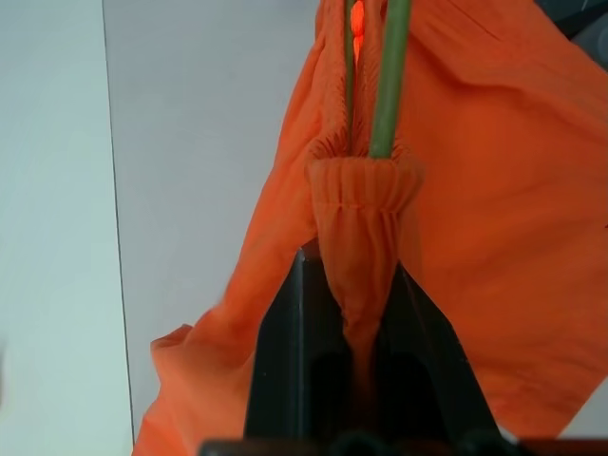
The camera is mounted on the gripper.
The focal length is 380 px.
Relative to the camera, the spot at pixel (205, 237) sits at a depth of 12.1 inches.
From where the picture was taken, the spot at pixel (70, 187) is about 14.6 inches away.
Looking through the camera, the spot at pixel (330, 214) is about 2.5 inches away.
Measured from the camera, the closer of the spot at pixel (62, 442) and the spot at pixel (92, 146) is the spot at pixel (62, 442).
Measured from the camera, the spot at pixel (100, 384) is 11.8 inches away.
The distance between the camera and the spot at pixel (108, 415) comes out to 11.5 inches.
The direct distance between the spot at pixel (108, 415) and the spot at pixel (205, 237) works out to 6.2 inches.
